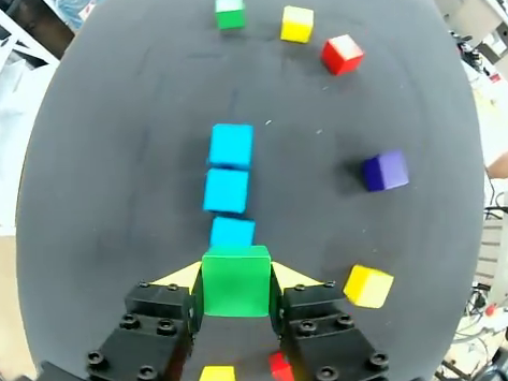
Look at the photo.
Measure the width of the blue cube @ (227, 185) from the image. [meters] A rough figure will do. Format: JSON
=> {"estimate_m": 0.03}
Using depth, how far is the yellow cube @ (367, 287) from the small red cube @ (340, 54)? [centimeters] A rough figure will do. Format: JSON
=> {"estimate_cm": 22}
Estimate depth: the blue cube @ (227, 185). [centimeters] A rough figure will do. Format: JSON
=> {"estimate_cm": 17}
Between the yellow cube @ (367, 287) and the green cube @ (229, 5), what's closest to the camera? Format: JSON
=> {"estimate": "yellow cube"}
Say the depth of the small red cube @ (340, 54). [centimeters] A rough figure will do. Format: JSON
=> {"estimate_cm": 18}
